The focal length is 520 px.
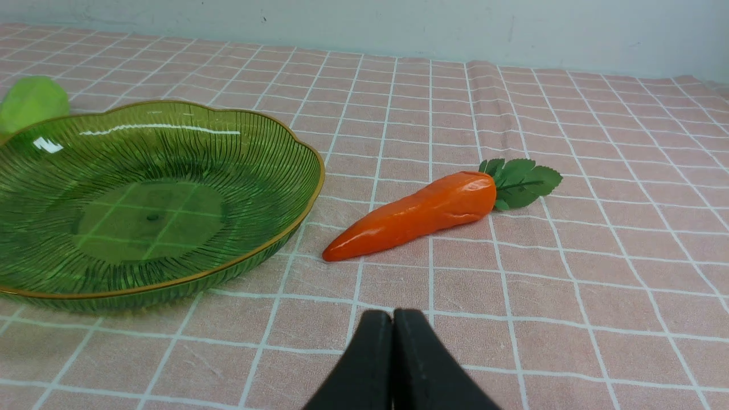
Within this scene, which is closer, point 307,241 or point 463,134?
point 307,241

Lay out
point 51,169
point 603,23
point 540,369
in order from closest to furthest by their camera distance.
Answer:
1. point 540,369
2. point 51,169
3. point 603,23

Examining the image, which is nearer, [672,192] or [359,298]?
[359,298]

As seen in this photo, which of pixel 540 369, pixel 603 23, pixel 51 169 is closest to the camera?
pixel 540 369

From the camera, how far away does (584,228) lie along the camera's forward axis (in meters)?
0.373

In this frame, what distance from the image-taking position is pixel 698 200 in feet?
1.354

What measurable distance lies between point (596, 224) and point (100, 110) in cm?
45.5

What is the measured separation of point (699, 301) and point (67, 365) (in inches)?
14.10

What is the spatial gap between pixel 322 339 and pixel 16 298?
0.153 meters

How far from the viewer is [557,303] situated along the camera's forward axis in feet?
1.015

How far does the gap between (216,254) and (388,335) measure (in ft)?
0.820

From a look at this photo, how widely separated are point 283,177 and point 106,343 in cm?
16.0

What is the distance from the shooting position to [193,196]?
378mm

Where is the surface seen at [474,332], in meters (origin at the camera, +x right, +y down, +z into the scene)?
(0.055, 0.066, 0.288)

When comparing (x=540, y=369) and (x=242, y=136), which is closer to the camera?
(x=540, y=369)

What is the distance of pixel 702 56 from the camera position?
2.086 feet

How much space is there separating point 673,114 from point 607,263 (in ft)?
0.975

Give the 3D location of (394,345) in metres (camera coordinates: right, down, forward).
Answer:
(0.004, 0.025, 0.098)

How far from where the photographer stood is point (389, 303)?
0.303 m

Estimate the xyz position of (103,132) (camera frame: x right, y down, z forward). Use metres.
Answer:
(-0.205, -0.062, 0.392)

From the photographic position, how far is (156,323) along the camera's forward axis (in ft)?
0.929

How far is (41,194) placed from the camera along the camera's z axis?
1.173 ft

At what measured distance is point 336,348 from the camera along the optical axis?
0.274 meters
